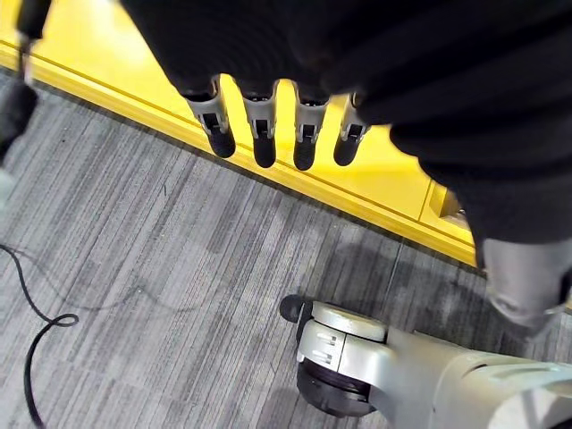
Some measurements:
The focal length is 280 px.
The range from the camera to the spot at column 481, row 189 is 2.5 inches.
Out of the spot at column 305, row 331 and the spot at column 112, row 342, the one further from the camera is the spot at column 112, row 342.
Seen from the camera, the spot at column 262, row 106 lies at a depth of 5.6 inches.
